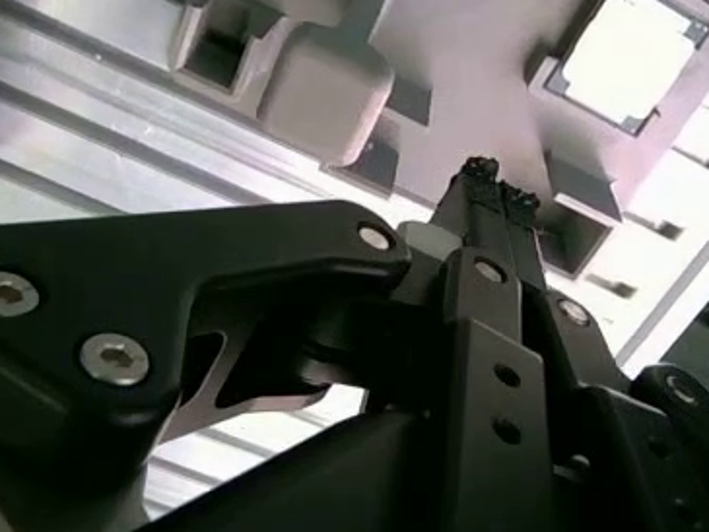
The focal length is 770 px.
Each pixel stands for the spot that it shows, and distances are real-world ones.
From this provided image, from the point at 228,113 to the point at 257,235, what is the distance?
27.4cm

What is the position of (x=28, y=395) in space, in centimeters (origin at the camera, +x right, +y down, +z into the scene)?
(-2.9, 1.2, 7.1)

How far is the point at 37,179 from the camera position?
0.395 meters

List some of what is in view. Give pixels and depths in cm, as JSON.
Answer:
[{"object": "cpu", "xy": [632, 59], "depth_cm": 30.7}]

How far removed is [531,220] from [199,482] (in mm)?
394

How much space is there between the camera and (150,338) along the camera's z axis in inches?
3.16

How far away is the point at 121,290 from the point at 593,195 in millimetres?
280

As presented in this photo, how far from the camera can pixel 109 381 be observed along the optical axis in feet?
0.242

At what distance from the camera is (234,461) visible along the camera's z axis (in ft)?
1.583

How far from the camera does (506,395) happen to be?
0.291 feet

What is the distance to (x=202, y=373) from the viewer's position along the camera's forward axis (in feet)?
0.329

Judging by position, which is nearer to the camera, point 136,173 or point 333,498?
point 333,498

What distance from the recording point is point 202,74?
0.311 metres

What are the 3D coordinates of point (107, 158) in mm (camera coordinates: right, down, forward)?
(-118, -52, 384)

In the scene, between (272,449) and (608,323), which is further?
(272,449)

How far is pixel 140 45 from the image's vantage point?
353mm

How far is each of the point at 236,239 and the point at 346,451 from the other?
34 mm

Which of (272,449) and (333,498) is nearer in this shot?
(333,498)
